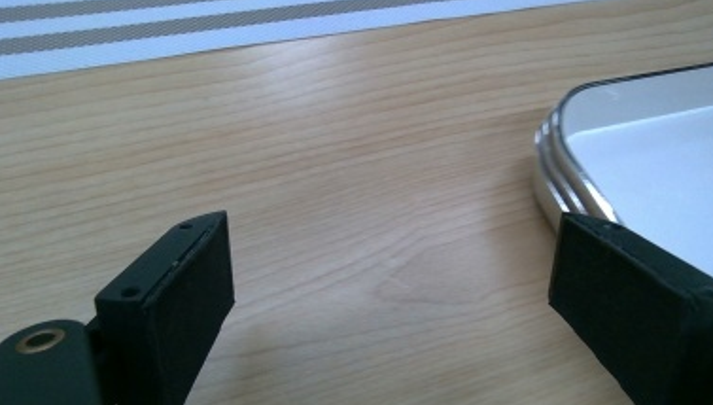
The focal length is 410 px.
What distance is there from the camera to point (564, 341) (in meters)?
0.131

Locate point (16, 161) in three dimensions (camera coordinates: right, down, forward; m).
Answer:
(-0.123, -0.015, 0.147)

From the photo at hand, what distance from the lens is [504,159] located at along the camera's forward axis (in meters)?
0.169

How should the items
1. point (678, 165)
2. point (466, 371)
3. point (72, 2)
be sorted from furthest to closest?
point (72, 2), point (678, 165), point (466, 371)

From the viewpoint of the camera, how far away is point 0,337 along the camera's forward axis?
0.116 m

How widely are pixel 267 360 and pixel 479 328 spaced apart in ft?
0.219

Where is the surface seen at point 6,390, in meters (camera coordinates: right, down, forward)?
(-0.044, 0.024, 0.051)

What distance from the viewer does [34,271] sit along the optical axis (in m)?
0.127

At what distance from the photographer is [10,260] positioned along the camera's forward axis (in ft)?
0.419

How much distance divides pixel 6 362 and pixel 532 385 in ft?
0.415

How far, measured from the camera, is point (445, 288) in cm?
13.7

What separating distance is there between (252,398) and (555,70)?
19.5 centimetres

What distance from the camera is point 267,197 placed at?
0.149 m

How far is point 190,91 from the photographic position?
0.565 feet

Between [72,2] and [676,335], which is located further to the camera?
[72,2]

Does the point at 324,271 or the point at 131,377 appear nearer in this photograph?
the point at 131,377

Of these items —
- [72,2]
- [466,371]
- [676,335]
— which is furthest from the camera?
[72,2]

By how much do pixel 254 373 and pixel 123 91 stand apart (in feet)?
0.416

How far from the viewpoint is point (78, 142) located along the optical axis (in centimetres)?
15.3

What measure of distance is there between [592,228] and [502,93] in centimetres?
11.9

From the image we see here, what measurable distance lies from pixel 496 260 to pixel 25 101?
190 mm

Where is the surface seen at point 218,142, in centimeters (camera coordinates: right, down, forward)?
(-5.4, -2.3, 16.0)

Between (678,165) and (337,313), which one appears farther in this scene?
(678,165)
